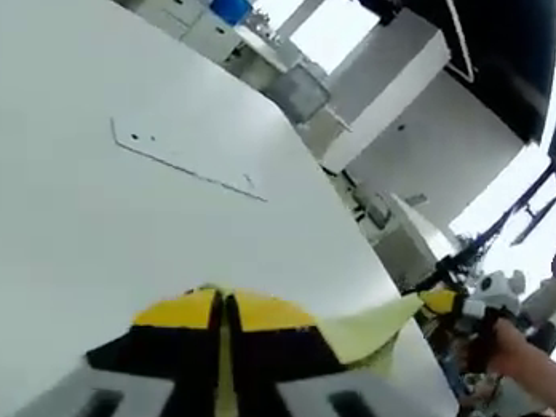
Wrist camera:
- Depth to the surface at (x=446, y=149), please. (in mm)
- 4652 millimeters.
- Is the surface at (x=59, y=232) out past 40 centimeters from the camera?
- nope
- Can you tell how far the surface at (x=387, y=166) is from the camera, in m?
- Roughly 5.089 meters.
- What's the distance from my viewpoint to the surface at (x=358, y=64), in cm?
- Its depth is about 441.0 centimeters.
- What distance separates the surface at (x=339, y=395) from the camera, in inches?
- 2.6 inches from the camera.
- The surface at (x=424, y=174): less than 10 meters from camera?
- yep
